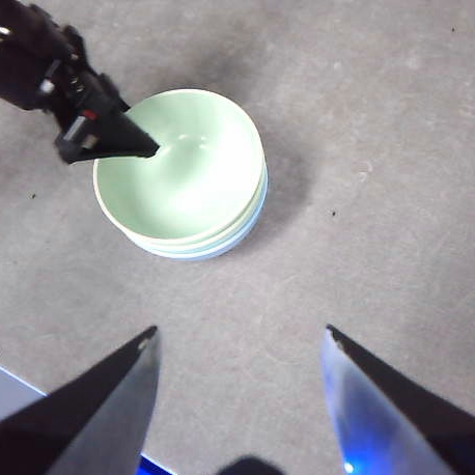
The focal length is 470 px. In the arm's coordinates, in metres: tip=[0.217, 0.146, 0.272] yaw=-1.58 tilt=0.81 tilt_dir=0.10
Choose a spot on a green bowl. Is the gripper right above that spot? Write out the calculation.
Green bowl: pixel (179, 196)
Going straight down, the gripper lands at: (274, 420)
Error right in the picture ≈ -0.084 m
Error up in the picture ≈ 0.192 m
Picture right, in the arm's axes = (cos(yaw), sin(yaw)) = (cos(-1.58), sin(-1.58)) = (-0.009, -1.000)
Picture up, in the arm's axes = (-sin(yaw), cos(yaw)) = (1.000, -0.009)
Move = error right * picture right + error up * picture up = -0.084 * (-0.009, -1.000) + 0.192 * (1.000, -0.009) = (0.193, 0.082) m
New position = tip + move = (0.217, 0.146) + (0.193, 0.082) = (0.410, 0.228) m
Length of the move = sqrt(0.193^2 + 0.082^2) = 0.210 m
Lined up (within 0.02 m)? 0.210 >= 0.02, so no
